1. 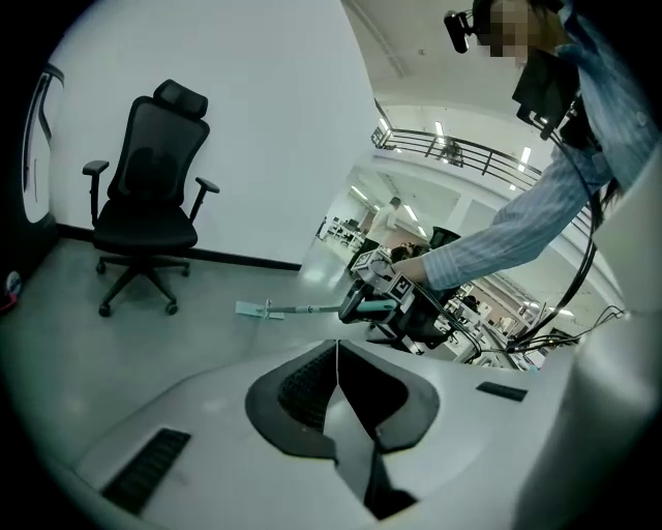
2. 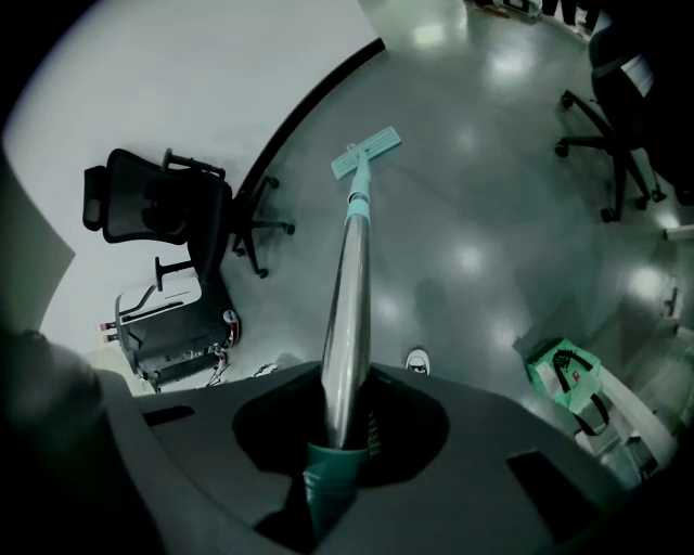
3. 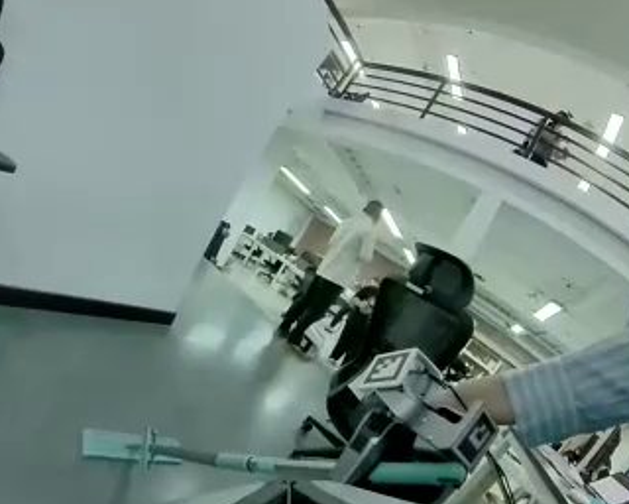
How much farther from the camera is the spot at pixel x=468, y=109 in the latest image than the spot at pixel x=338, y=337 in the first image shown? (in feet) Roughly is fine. 7
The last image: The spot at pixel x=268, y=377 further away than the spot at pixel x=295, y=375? No.
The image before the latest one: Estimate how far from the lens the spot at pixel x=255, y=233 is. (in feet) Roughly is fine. 4
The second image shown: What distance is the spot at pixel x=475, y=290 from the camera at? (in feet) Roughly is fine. 2
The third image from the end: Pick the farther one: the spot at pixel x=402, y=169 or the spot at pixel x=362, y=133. spot at pixel x=402, y=169
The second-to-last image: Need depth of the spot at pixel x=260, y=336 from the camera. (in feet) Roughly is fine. 4
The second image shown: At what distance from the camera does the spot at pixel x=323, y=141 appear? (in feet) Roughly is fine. 3
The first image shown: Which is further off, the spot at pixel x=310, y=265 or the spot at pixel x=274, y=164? spot at pixel x=310, y=265
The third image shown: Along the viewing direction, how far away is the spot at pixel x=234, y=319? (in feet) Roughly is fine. 9
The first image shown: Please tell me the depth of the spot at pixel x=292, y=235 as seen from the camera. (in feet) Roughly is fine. 5
